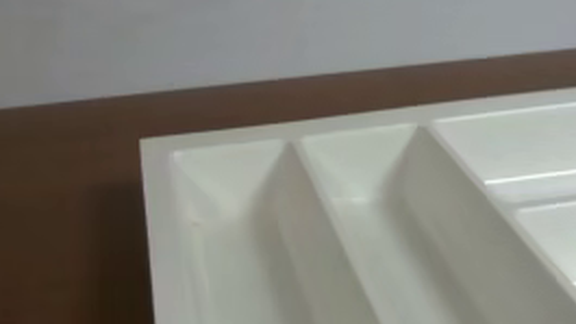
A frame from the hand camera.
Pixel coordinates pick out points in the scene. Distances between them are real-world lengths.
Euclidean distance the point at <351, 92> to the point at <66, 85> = 24 cm
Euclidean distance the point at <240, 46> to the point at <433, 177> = 26 cm
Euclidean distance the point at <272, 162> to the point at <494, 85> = 26 cm
